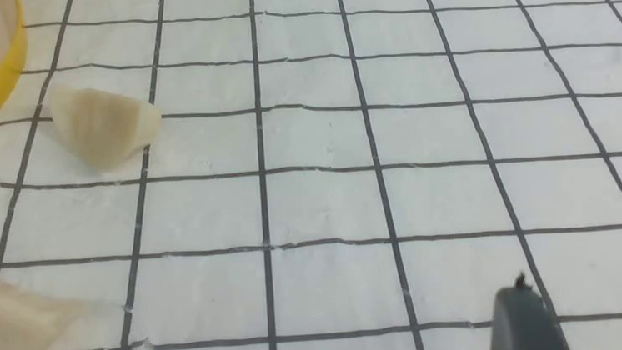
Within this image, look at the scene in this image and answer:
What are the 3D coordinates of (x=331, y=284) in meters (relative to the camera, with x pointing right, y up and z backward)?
(0.007, -0.039, -0.269)

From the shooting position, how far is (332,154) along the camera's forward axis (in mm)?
318

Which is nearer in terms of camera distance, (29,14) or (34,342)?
(34,342)

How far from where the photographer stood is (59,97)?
12.73 inches

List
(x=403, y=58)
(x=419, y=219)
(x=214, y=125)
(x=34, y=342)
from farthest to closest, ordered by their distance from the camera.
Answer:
1. (x=403, y=58)
2. (x=214, y=125)
3. (x=419, y=219)
4. (x=34, y=342)

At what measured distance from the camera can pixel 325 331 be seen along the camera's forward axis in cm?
25.5

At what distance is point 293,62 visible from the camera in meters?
0.37

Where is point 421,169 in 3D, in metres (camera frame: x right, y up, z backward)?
(0.046, 0.002, -0.312)

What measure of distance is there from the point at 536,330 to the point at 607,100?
0.900 ft

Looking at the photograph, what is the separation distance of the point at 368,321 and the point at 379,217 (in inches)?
1.91

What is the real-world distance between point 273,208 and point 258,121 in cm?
5.3

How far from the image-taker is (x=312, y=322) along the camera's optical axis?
0.843 feet

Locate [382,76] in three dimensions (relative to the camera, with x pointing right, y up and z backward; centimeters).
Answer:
(3.4, 4.7, -35.8)

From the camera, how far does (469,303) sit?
263mm

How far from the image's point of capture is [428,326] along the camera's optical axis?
25.6 cm

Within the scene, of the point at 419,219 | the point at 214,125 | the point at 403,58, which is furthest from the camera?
the point at 403,58

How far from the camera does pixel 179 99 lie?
0.34 meters

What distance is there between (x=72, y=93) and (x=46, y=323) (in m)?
0.11

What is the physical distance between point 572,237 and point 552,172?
0.04 m

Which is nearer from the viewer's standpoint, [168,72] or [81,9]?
[168,72]

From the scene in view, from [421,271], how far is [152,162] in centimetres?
12.0

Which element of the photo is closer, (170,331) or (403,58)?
(170,331)

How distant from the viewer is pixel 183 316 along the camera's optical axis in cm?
25.9
